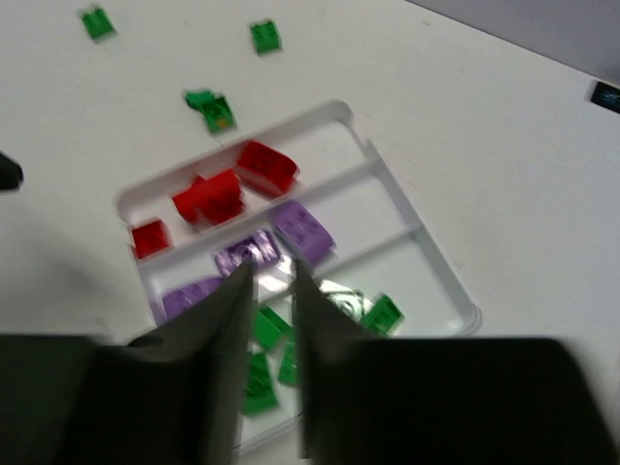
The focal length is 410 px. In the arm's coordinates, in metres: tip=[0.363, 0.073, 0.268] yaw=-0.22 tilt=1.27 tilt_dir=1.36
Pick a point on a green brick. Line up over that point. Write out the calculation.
Green brick: at (385, 314)
Where the gripper would land: (291, 339)
Gap right in the image ≈ 0.086 m
Gap up in the image ≈ 0.020 m
Image right, in the arm's axes = (cos(yaw), sin(yaw)) = (cos(-0.22), sin(-0.22)) = (0.976, -0.218)
Image up, in the arm's axes = (-sin(yaw), cos(yaw)) = (0.218, 0.976)
Move = gap right × image right + gap up × image up = 0.086 × (0.976, -0.218) + 0.020 × (0.218, 0.976) = (0.088, 0.001) m
Target = tip + move = (0.363, 0.073) + (0.088, 0.001) = (0.451, 0.074) m
Length of the move = √(0.088² + 0.001²) = 0.088 m
Lined up already (within 0.02 m)? 0.088 ≥ 0.02, so no
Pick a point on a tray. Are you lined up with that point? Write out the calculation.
Tray: at (385, 253)
Where the gripper would land: (291, 339)
Gap right in the image ≈ 0.093 m
Gap up in the image ≈ 0.083 m
Image right, in the arm's axes = (cos(yaw), sin(yaw)) = (cos(-0.22), sin(-0.22)) = (0.976, -0.218)
Image up, in the arm's axes = (-sin(yaw), cos(yaw)) = (0.218, 0.976)
Move = gap right × image right + gap up × image up = 0.093 × (0.976, -0.218) + 0.083 × (0.218, 0.976) = (0.109, 0.061) m
Target = tip + move = (0.363, 0.073) + (0.109, 0.061) = (0.472, 0.134) m
Length of the move = √(0.109² + 0.061²) = 0.125 m
Lined up (within 0.02 m)? 0.125 ≥ 0.02, so no
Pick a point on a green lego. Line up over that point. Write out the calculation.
Green lego: at (266, 37)
Where the gripper would land: (291, 339)
Gap right in the image ≈ -0.034 m
Gap up in the image ≈ 0.349 m
Image right, in the arm's axes = (cos(yaw), sin(yaw)) = (cos(-0.22), sin(-0.22)) = (0.976, -0.218)
Image up, in the arm's axes = (-sin(yaw), cos(yaw)) = (0.218, 0.976)
Move = gap right × image right + gap up × image up = -0.034 × (0.976, -0.218) + 0.349 × (0.218, 0.976) = (0.043, 0.348) m
Target = tip + move = (0.363, 0.073) + (0.043, 0.348) = (0.406, 0.421) m
Length of the move = √(0.043² + 0.348²) = 0.351 m
Lined up already (within 0.02 m)? 0.351 ≥ 0.02, so no
